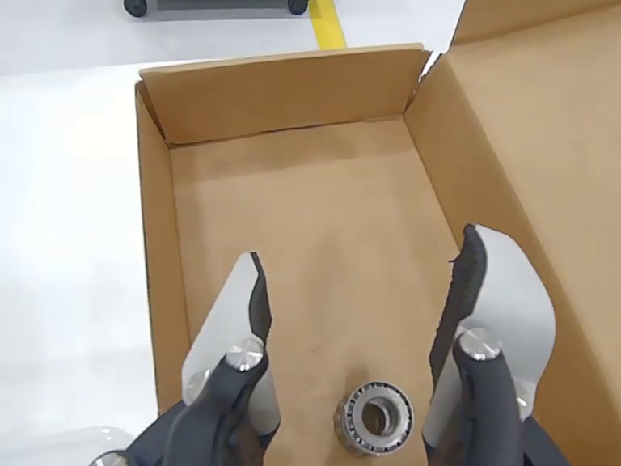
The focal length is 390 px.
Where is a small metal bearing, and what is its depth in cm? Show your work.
Location: (373, 419)
Endpoints: (374, 382), (374, 456)
Size in the image = 456 - 382 = 74 px
True size ≈ 3.7 cm
Distance = focal length * true size / size in the image = 390 * 3.7 / 74 = 19.5 cm
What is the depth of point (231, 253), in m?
0.27
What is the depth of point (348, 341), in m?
0.25
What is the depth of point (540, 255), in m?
0.22
